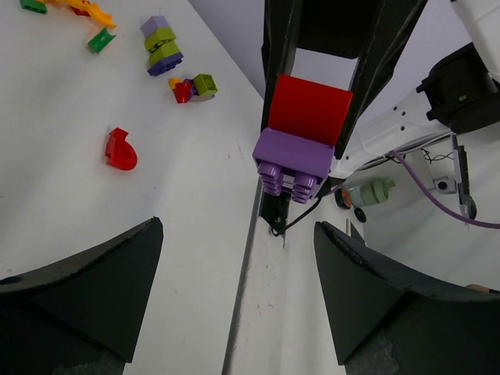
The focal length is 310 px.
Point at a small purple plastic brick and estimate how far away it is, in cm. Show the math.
Location: (155, 23)
Endpoints: (142, 31), (165, 19)
Span in the image = √((165 - 142)² + (31 - 19)²) = 26 px
Actual span ≈ 4.1 cm
Depth = focal length · actual span / span in the image = 310 · 4.1 / 26 = 48.9 cm
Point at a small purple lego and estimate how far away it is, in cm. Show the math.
Location: (294, 163)
Endpoints: (253, 156), (326, 177)
Span in the image = √((326 - 253)² + (177 - 156)²) = 76 px
Actual span ≈ 3.0 cm
Depth = focal length · actual span / span in the image = 310 · 3.0 / 76 = 12.2 cm
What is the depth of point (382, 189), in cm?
107.7
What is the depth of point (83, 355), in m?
0.082
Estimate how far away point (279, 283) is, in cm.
57.4
